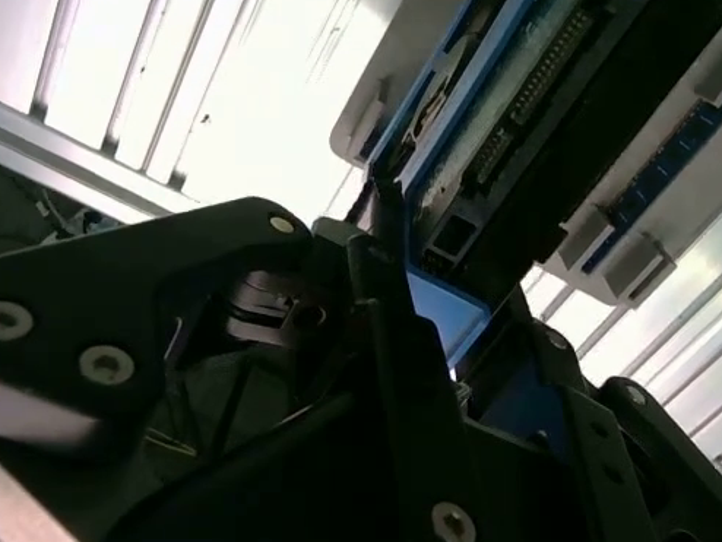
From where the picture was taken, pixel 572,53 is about 103mm away.
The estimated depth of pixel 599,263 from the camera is 312mm.
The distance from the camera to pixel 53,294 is 73mm.
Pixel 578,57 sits 102mm from the camera.
